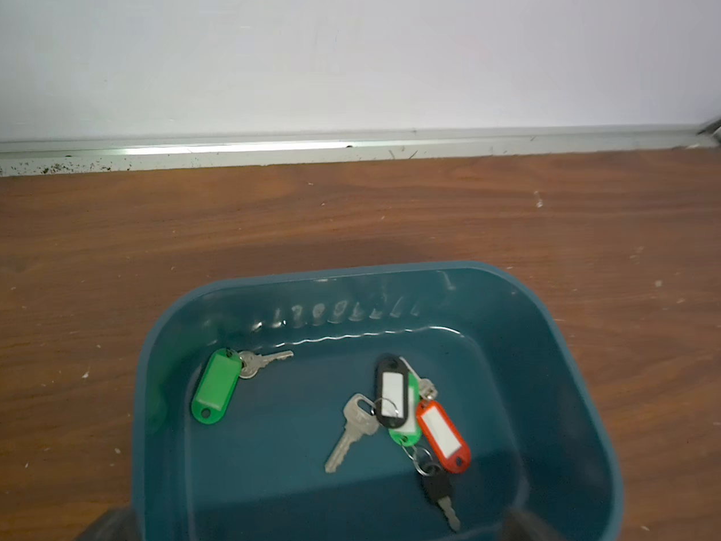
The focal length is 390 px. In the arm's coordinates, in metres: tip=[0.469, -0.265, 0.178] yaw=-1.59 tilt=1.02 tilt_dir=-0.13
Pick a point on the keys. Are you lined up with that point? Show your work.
Keys: at (408, 414)
Spot straight below the gripper: (266, 532)
Error right in the picture ≈ 0.091 m
Error up in the picture ≈ 0.064 m
Picture right, in the arm's axes = (cos(yaw), sin(yaw)) = (cos(-1.59), sin(-1.59)) = (-0.019, -1.000)
Picture up, in the arm's axes = (-sin(yaw), cos(yaw)) = (1.000, -0.019)
Move = error right * picture right + error up * picture up = 0.091 * (-0.019, -1.000) + 0.064 * (1.000, -0.019) = (0.062, -0.092) m
Goal = tip + move = (0.469, -0.265) + (0.062, -0.092) = (0.531, -0.357) m
Distance to move = sqrt(0.062^2 + (-0.092)^2) = 0.111 m
Lined up (within 0.02 m)? 0.111 >= 0.02, so no
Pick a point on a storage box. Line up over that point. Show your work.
Storage box: at (556, 401)
Spot straight below the gripper: (266, 532)
Error right in the picture ≈ 0.177 m
Error up in the picture ≈ 0.066 m
Picture right, in the arm's axes = (cos(yaw), sin(yaw)) = (cos(-1.59), sin(-1.59)) = (-0.019, -1.000)
Picture up, in the arm's axes = (-sin(yaw), cos(yaw)) = (1.000, -0.019)
Move = error right * picture right + error up * picture up = 0.177 * (-0.019, -1.000) + 0.066 * (1.000, -0.019) = (0.063, -0.178) m
Goal = tip + move = (0.469, -0.265) + (0.063, -0.178) = (0.532, -0.443) m
Distance to move = sqrt(0.063^2 + (-0.178)^2) = 0.189 m
Lined up before moving (within 0.02 m)? 0.189 >= 0.02, so no
